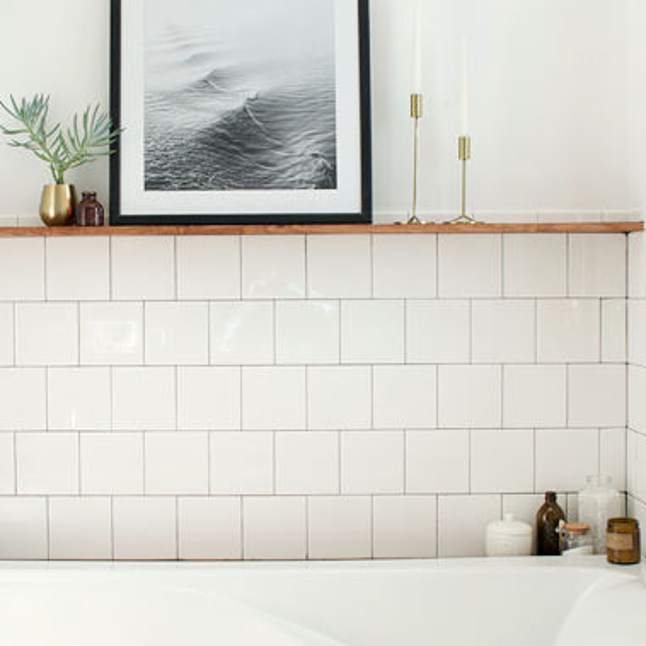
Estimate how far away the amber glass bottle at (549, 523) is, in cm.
226.8
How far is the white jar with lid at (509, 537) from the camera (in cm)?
225.4
